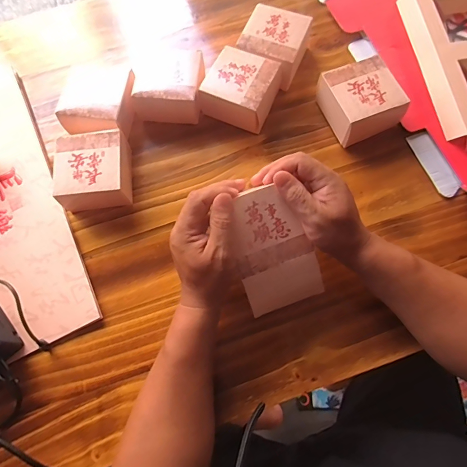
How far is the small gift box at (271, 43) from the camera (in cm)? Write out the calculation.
Opposite edges: (312, 17), (280, 88)
Physical size ≈ 11.3 cm
Apparent size = √((312 - 280)² + (88 - 17)²) = 78 px
Focal length ≈ 360 px
Depth = focal length · physical size / apparent size = 360 · 11.3 / 78 = 52.2 cm
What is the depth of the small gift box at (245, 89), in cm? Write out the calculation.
Opposite edges: (252, 53), (226, 123)
Physical size ≈ 10.2 cm
Apparent size = √((252 - 226)² + (123 - 53)²) = 75 px
Depth = focal length · physical size / apparent size = 360 · 10.2 / 75 = 49.0 cm
